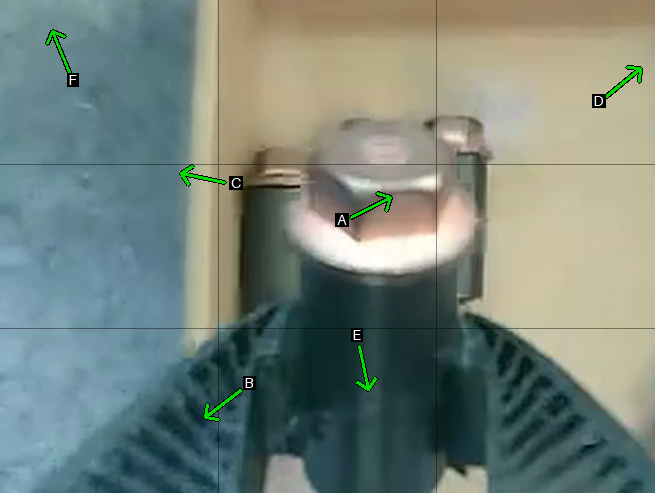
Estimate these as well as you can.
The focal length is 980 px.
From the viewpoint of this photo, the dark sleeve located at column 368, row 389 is 0.108 m away.
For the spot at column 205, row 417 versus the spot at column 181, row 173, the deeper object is the spot at column 181, row 173.
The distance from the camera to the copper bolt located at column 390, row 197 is 0.096 m.
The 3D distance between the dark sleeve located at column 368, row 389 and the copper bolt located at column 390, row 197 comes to 0.024 m.
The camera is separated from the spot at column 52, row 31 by 0.262 m.
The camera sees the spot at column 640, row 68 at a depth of 0.253 m.
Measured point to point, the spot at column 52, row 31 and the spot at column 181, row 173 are 0.051 m apart.
